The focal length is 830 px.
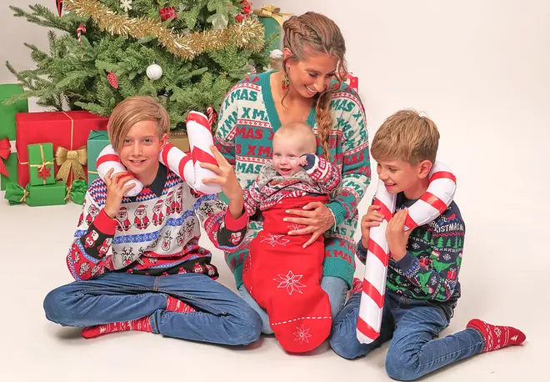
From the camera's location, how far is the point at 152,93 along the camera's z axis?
4.71 meters

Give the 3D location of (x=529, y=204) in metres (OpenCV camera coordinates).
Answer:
(1.47, 0.08, 4.80)

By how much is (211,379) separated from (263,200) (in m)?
0.77

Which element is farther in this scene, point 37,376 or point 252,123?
point 252,123

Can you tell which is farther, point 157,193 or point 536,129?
point 536,129

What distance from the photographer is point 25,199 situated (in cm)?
472

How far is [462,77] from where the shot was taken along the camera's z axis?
6500 millimetres

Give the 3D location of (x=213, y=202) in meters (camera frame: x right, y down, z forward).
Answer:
(-0.25, 0.05, 3.36)

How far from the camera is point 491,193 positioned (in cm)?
498

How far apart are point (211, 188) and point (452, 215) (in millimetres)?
889

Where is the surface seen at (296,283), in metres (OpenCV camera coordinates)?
(0.08, 0.35, 3.16)

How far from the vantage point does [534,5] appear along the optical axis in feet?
21.4

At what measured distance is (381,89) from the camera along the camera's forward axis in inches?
255

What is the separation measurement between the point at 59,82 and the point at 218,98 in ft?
2.99

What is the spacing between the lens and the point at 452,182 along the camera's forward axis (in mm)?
2990

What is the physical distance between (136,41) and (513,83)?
3.13 m

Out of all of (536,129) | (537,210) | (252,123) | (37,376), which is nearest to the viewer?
(37,376)

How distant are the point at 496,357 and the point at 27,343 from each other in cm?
177

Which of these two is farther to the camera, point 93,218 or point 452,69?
point 452,69

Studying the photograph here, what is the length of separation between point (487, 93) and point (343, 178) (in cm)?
327

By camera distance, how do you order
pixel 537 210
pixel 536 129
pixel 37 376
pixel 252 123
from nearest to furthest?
pixel 37 376
pixel 252 123
pixel 537 210
pixel 536 129

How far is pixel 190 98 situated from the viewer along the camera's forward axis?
4.79 meters

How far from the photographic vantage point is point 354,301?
10.8ft
